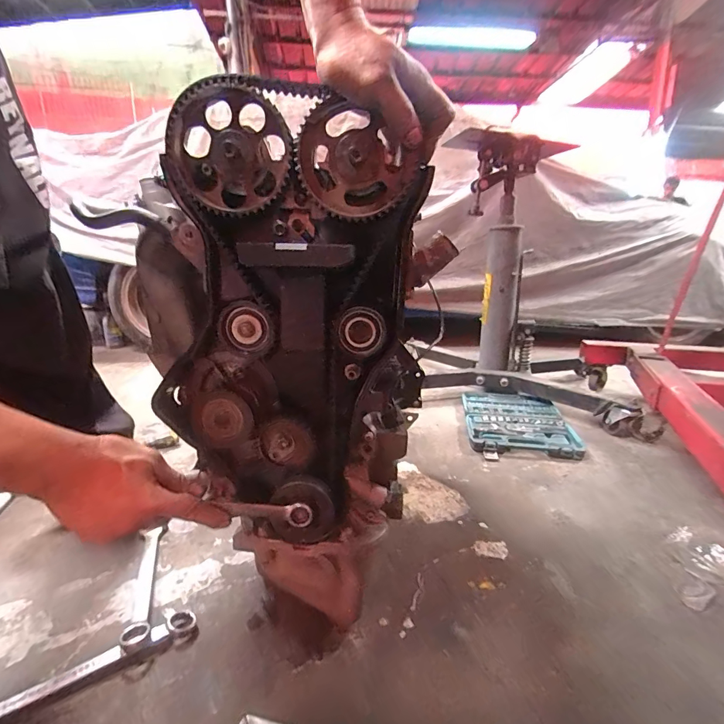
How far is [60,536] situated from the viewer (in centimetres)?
66.5

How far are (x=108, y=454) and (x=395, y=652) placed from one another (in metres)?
0.42

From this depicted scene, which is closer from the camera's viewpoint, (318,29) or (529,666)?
(318,29)

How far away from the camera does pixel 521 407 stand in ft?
4.05

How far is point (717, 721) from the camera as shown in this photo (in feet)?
1.41

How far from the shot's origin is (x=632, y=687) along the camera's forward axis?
463 mm

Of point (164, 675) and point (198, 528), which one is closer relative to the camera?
point (164, 675)

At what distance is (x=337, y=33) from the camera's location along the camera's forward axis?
1.056ft

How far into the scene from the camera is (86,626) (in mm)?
528

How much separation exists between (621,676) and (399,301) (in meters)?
0.52

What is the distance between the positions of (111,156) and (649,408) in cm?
237.2

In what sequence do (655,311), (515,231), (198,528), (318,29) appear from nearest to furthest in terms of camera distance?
(318,29)
(198,528)
(515,231)
(655,311)

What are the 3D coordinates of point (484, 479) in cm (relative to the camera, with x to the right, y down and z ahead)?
(27.4, 26.4, 88.9)

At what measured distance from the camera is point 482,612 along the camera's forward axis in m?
0.56

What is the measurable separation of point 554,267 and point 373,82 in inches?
73.02

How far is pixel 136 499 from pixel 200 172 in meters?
0.32

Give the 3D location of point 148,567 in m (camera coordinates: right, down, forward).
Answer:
(-0.330, 0.317, 0.612)

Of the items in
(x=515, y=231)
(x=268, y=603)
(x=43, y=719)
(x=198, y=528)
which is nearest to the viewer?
(x=43, y=719)

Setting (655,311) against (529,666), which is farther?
(655,311)

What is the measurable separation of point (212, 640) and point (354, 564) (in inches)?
8.91

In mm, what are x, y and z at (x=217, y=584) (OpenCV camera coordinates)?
(-217, 333, 592)

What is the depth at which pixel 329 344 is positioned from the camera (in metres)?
0.41

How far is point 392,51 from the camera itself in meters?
0.32
